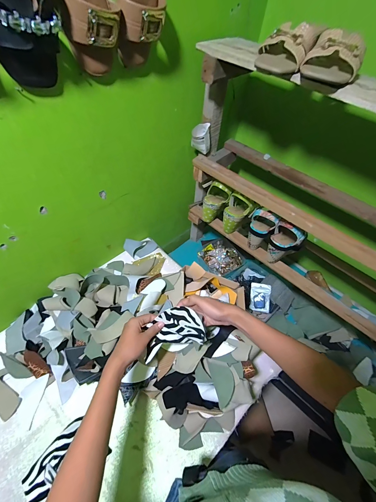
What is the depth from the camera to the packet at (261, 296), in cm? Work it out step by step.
Opposite edges: (260, 283), (260, 312)
True span parallel to the image plane ≈ 10.5 cm
Span in pixels = 312 - 283 = 29 px
Focal length ≈ 230 px
Depth = focal length × true span / span in pixels = 230 × 10.5 / 29 = 83.3 cm
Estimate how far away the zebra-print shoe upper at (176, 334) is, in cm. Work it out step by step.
Opposite edges: (144, 359), (206, 336)
True span parallel to the image plane ≈ 13.8 cm
Span in pixels = √((206 - 144)² + (359 - 336)²) = 66 px
Depth = focal length × true span / span in pixels = 230 × 13.8 / 66 = 48.1 cm
